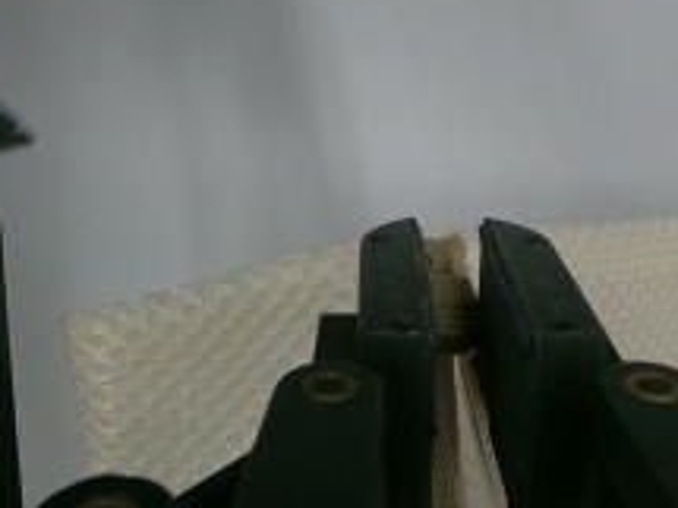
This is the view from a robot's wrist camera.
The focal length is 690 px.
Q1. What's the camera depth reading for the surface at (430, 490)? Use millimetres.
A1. 79 mm

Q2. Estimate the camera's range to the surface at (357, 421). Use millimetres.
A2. 65 mm

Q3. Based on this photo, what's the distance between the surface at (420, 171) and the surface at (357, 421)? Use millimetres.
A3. 125 mm

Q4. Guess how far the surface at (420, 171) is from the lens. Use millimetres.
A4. 183 mm

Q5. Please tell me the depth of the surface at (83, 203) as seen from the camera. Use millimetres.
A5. 177 mm

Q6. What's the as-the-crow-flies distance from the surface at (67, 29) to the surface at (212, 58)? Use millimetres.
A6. 39 mm

